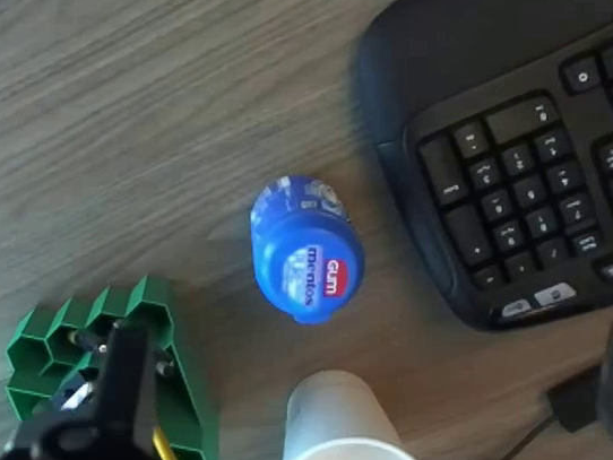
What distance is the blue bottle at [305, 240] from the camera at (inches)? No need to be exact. The camera is 16 in from the blue bottle at [305, 240].
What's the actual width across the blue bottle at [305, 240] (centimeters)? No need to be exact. It measures about 5 cm.
